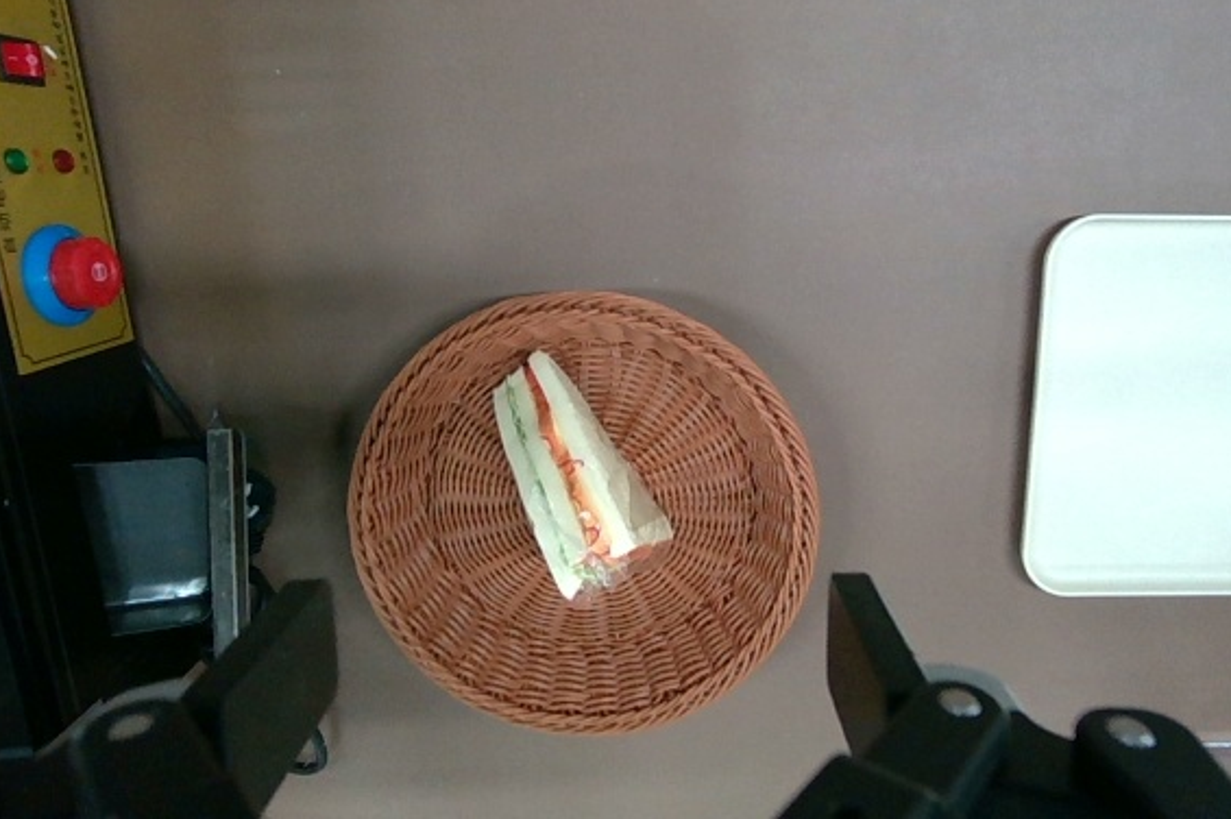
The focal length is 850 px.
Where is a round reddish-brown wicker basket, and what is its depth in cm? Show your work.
Location: (428, 582)
Edges: (347, 512), (818, 512)
Size in pixels = 818 - 347 = 471 px
True size ≈ 29.3 cm
Distance = focal length × true size / size in pixels = 850 × 29.3 / 471 = 52.9 cm
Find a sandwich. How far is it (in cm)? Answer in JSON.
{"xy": [580, 475], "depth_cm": 47.7}
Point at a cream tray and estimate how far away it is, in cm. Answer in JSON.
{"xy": [1210, 406], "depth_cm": 57.3}
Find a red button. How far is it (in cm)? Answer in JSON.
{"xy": [62, 258], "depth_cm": 47.0}
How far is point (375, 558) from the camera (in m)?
0.53
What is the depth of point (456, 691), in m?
0.54
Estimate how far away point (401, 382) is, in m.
0.51
